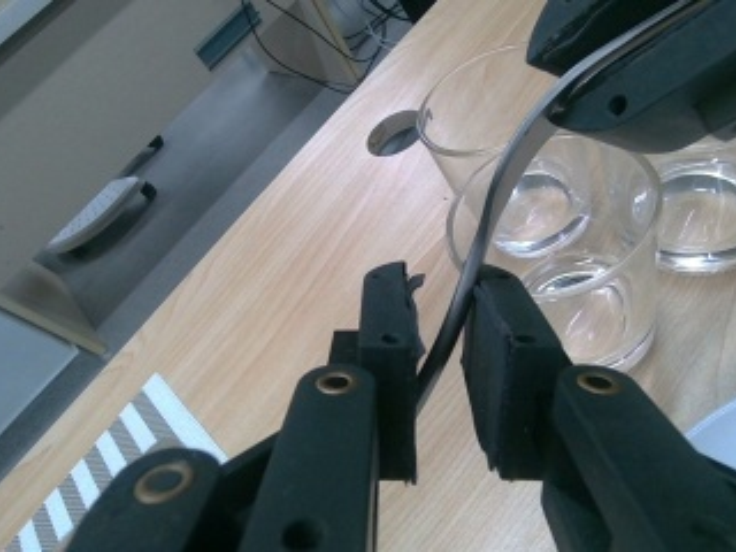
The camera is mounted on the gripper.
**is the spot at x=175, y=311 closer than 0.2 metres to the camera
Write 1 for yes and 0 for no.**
0

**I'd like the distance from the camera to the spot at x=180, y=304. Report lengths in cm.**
Roughly 38.5 centimetres

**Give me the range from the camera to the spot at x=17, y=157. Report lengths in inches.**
Roughly 45.7 inches

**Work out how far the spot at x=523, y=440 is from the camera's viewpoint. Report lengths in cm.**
Roughly 7.9 centimetres

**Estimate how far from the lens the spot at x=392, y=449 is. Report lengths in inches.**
Roughly 3.2 inches

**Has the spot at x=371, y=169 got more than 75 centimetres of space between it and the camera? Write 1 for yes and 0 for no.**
0

